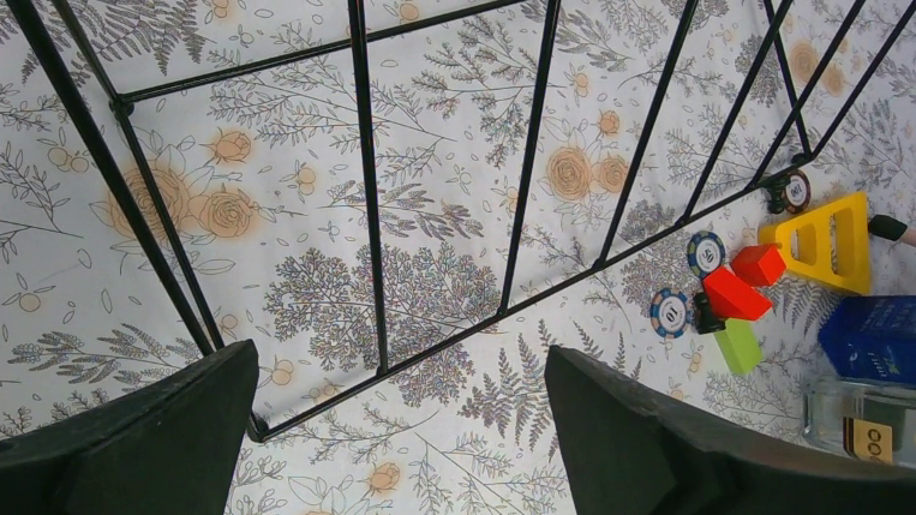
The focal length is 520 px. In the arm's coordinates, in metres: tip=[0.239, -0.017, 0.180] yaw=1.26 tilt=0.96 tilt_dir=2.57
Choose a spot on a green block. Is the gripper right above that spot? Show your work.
Green block: at (737, 341)
Spot straight below the gripper: (305, 336)
Error right in the picture ~ 0.347 m
Error up in the picture ~ -0.008 m
Picture right, in the arm's axes = (cos(yaw), sin(yaw)) = (cos(1.26), sin(1.26)) = (0.306, 0.952)
Picture up, in the arm's axes = (-sin(yaw), cos(yaw)) = (-0.952, 0.306)
Move = error right * picture right + error up * picture up = 0.347 * (0.306, 0.952) + (-0.008) * (-0.952, 0.306) = (0.114, 0.328) m
Target = tip + move = (0.239, -0.017) + (0.114, 0.328) = (0.353, 0.311) m
Distance to move = sqrt(0.114**2 + 0.328**2) = 0.347 m
Lined up (within 0.02 m)? 0.347 >= 0.02, so no
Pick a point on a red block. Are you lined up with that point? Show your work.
Red block: at (741, 303)
Spot straight below the gripper: (305, 336)
Error right in the picture ~ 0.336 m
Error up in the picture ~ 0.023 m
Picture right, in the arm's axes = (cos(yaw), sin(yaw)) = (cos(1.26), sin(1.26)) = (0.306, 0.952)
Picture up, in the arm's axes = (-sin(yaw), cos(yaw)) = (-0.952, 0.306)
Move = error right * picture right + error up * picture up = 0.336 * (0.306, 0.952) + 0.023 * (-0.952, 0.306) = (0.081, 0.327) m
Target = tip + move = (0.239, -0.017) + (0.081, 0.327) = (0.320, 0.310) m
Distance to move = sqrt(0.081**2 + 0.327**2) = 0.337 m
Lined up (within 0.02 m)? 0.337 >= 0.02, so no
